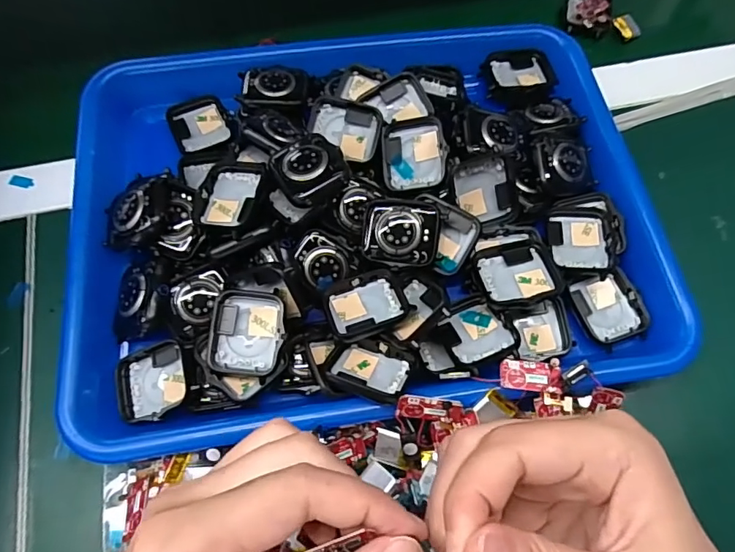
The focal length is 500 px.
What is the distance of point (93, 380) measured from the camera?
0.828 feet

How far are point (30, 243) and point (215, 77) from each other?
0.164 meters

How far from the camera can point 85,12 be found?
2.582 feet

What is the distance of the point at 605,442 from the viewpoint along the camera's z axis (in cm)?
15.6

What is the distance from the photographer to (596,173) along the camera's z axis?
0.308 m

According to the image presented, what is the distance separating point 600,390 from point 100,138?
31.6cm

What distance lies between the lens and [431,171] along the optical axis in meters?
0.289

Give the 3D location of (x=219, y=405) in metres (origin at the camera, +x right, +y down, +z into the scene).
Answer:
(-0.075, 0.066, 0.255)

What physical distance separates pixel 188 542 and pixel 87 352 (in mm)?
158

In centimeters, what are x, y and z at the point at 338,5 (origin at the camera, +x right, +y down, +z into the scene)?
(-6.5, -60.2, 111.4)

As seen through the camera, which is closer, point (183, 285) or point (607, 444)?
point (607, 444)

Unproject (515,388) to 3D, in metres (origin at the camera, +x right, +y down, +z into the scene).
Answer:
(0.071, 0.054, 0.241)

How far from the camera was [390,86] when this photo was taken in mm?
308

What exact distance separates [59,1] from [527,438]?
2.979ft

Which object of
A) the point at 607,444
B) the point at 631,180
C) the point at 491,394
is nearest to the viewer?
the point at 607,444

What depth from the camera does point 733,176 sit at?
13.47 inches

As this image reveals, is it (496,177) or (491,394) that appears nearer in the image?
(491,394)

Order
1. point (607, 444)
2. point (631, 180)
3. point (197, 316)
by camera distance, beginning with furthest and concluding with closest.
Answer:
1. point (631, 180)
2. point (197, 316)
3. point (607, 444)

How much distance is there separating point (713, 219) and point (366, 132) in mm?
234

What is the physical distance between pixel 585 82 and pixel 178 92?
0.897 ft

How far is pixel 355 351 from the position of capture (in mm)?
261

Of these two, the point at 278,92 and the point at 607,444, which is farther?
the point at 278,92

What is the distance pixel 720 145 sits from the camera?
0.344 meters
